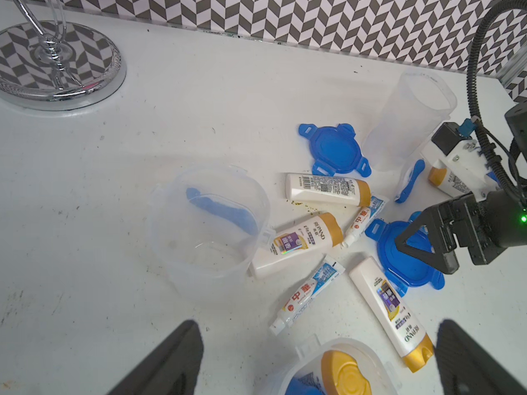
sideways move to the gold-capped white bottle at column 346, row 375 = right by 3 cm
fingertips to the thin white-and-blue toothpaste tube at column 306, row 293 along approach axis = 16 cm
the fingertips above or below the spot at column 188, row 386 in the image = above
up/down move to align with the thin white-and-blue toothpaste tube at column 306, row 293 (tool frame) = down by 17 cm
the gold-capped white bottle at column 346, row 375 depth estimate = 19 cm
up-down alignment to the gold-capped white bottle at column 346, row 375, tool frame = down by 11 cm
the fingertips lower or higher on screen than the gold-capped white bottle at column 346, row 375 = higher
